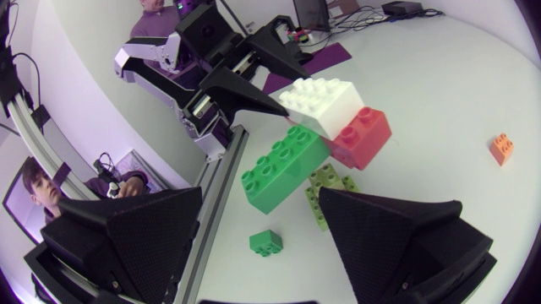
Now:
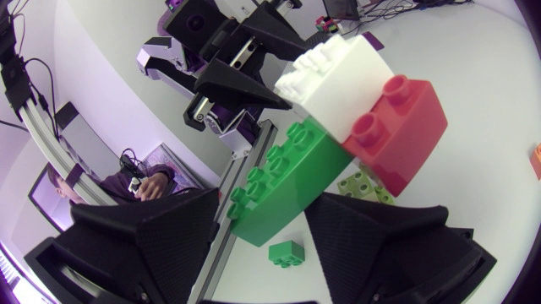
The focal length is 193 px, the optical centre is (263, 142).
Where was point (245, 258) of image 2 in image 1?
[226, 249]
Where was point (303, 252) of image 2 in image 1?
[280, 240]
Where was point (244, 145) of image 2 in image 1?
[218, 148]
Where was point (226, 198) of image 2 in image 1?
[205, 197]
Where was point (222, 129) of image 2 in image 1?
[199, 132]
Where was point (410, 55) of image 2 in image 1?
[376, 65]
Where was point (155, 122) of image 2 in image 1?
[126, 127]
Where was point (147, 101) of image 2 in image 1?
[119, 106]
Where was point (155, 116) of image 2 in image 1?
[126, 121]
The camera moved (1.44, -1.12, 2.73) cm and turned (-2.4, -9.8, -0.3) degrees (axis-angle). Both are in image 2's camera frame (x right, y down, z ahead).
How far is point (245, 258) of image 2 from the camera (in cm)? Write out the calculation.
Same point in image 1: (226, 249)
Lens distortion: too large to triangulate
Depth by eye: about 24.8 cm
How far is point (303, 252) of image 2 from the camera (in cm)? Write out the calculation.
Same point in image 1: (280, 240)
Lens distortion: too large to triangulate
Depth by eye: about 19.9 cm
